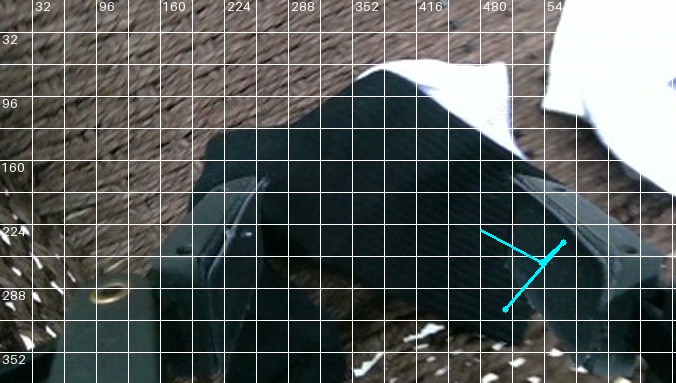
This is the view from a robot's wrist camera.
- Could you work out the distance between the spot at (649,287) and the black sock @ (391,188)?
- Approximately 9.5 centimetres.
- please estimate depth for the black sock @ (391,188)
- Approximately 15.4 centimetres.
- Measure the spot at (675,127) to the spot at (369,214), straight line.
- Approximately 12.6 centimetres.
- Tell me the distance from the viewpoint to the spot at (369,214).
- Approximately 15.4 centimetres.
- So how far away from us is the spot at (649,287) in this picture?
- Approximately 6.6 centimetres.
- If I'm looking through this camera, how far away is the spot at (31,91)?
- Approximately 16.4 centimetres.
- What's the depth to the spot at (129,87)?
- Approximately 16.8 centimetres.
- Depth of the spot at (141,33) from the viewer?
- Approximately 16.6 centimetres.
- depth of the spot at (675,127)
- Approximately 16.0 centimetres.
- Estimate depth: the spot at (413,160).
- Approximately 15.5 centimetres.
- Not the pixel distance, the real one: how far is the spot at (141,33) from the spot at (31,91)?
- Approximately 4.8 centimetres.
